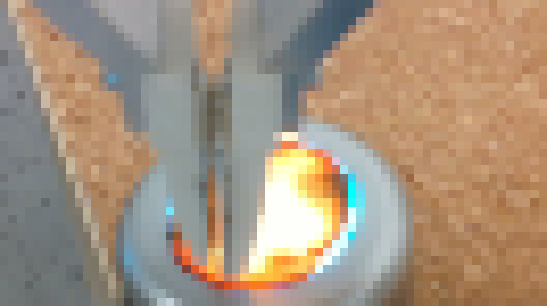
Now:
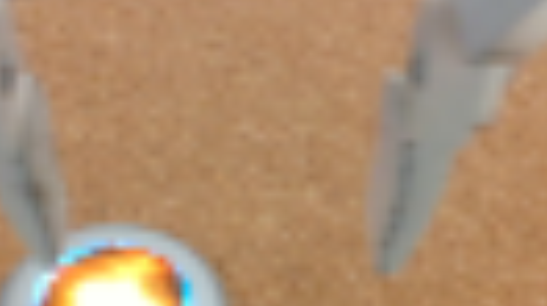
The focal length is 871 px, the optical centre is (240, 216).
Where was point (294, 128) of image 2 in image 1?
[503, 7]
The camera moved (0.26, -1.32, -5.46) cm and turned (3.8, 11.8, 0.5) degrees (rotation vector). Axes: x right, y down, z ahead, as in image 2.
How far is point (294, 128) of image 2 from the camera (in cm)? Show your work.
Match in image 1: (503, 7)
Lens distortion: small
With the camera's turn undone = (503, 7) rotated by (-3.8, -11.8, -0.5) degrees = (313, 73)
Parallax in y = 73 − 128 = -55 px
Pixels from centre = 73 − 216 = -143 px
Depth = (focal length × move down − pixels from centre × move ahead) ÷ parallax = (871 × (-1.32) − (-143) × (-5.46)) ÷ (-55) = (-1149.72 − 780.78) ÷ (-55) = -1930.5 ÷ (-55) = 35.1 cm
